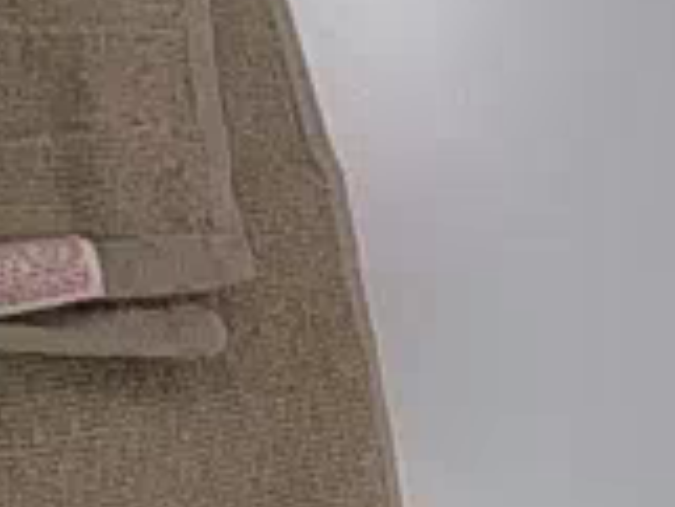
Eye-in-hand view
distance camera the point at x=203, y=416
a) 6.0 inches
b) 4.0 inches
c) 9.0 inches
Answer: c
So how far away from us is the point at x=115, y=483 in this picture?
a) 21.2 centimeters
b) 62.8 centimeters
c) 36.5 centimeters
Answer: a
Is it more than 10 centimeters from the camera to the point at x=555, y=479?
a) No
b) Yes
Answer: b
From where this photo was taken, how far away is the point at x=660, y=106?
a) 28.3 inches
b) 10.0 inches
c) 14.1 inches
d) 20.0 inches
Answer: c
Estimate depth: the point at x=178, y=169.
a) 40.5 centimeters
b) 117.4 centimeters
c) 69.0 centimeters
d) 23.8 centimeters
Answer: d
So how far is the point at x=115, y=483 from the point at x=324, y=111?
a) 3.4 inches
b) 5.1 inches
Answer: b
